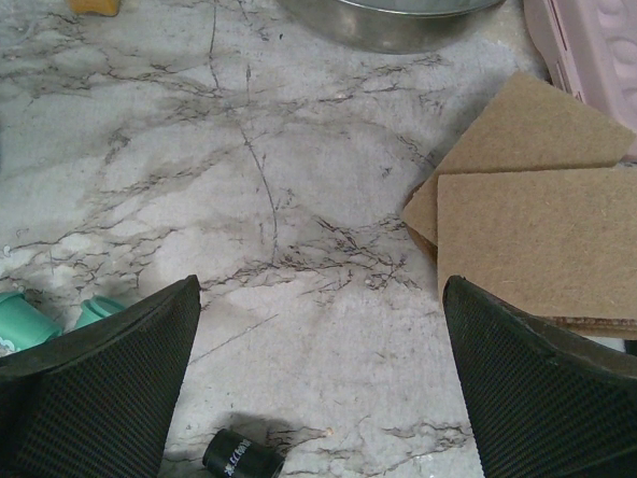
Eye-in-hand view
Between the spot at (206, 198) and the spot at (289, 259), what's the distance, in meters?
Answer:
My estimate is 0.083m.
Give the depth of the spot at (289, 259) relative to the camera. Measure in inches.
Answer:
About 12.6in.
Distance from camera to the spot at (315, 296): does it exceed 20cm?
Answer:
yes
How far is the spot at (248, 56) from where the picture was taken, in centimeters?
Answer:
Around 38.0cm.
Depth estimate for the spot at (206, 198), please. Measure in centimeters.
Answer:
Roughly 33.4cm.
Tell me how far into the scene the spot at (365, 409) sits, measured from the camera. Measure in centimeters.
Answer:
The camera is 28.9cm from the spot at (365, 409).
